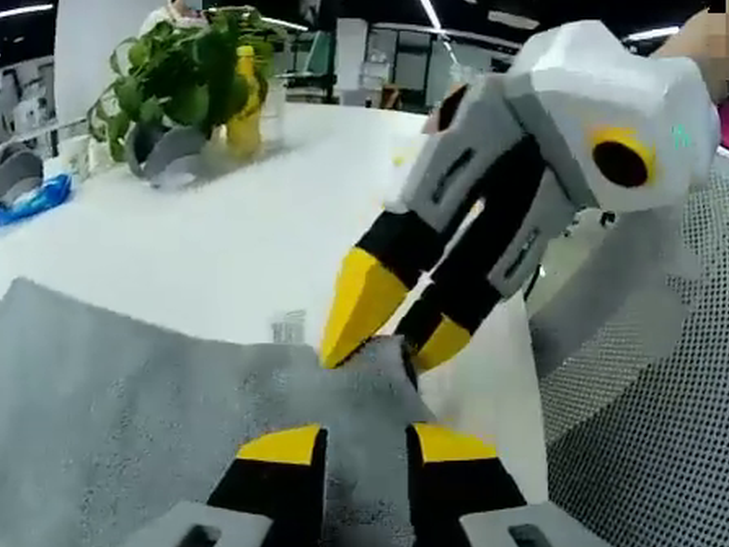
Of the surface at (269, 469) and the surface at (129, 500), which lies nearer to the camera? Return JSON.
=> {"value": "surface at (269, 469)"}
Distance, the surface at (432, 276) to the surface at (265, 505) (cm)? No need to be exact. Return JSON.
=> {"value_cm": 11}
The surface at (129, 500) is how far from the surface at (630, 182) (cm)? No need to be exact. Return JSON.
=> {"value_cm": 25}
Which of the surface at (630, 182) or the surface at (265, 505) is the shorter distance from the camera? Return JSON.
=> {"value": "surface at (265, 505)"}
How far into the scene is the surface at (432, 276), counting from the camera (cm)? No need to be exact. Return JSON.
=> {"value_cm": 15}
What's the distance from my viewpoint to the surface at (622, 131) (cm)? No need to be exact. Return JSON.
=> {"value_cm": 8}
